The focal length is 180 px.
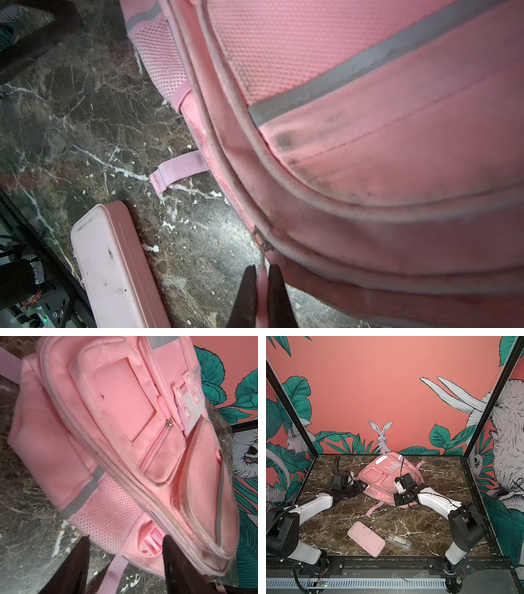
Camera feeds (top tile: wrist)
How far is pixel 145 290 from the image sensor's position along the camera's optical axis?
219mm

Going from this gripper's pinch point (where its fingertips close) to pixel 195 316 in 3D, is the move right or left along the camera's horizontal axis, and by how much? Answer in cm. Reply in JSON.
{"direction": "left", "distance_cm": 7.4}

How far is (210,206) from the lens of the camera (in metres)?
0.205

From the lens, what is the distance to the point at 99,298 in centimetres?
22.8

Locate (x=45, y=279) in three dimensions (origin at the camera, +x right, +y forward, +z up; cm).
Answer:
(-36.3, 30.9, -17.2)

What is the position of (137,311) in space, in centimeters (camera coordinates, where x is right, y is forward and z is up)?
(-13.8, 20.6, -14.9)

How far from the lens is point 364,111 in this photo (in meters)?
0.076

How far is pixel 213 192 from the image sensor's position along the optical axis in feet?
0.663

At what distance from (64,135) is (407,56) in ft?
1.457

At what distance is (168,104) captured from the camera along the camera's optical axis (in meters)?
0.223

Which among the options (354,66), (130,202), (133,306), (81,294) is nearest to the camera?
(354,66)

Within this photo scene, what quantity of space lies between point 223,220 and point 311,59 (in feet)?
0.545

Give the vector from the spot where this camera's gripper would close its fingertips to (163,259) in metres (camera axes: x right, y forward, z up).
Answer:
(-0.120, 0.136, -0.055)

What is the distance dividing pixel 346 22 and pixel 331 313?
19.6cm

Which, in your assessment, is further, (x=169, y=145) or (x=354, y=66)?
(x=169, y=145)

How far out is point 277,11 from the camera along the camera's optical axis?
0.078 meters

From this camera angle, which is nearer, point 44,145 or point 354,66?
point 354,66

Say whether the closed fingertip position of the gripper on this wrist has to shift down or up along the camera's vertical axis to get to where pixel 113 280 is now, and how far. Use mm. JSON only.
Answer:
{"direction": "down", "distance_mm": 72}

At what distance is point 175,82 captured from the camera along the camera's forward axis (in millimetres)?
146

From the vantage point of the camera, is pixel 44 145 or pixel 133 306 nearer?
pixel 133 306

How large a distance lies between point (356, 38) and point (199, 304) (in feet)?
0.859

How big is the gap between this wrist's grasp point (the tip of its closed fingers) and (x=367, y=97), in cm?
9.2

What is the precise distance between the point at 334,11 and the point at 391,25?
22mm

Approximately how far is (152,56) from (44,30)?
0.068m

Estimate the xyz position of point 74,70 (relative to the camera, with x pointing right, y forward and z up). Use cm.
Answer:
(-29.1, 28.9, 14.6)

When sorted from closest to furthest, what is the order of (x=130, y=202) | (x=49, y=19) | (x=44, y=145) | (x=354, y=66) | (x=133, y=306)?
(x=354, y=66), (x=49, y=19), (x=133, y=306), (x=130, y=202), (x=44, y=145)

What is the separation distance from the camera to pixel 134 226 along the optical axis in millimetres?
247
